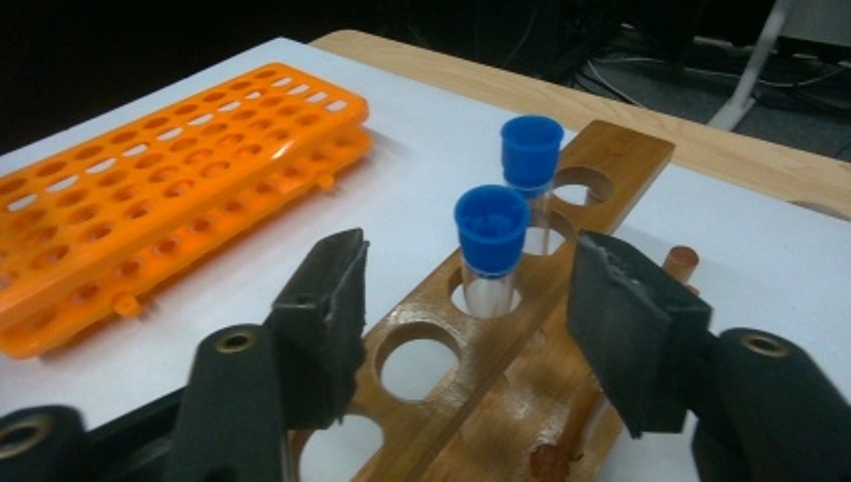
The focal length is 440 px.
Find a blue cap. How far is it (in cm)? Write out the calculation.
Pixel: (492, 209)
Opposite edges: (478, 270), (499, 188)
Span in pixels = √((499 − 478)² + (270 − 188)²) = 85 px
True span ≈ 1.9 cm
Distance from the camera = focal length × true span / span in pixels = 440 × 1.9 / 85 = 9.8 cm
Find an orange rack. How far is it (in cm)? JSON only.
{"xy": [129, 205], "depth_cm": 23.8}
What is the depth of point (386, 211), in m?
0.289
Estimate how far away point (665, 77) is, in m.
1.653
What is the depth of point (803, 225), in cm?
25.0
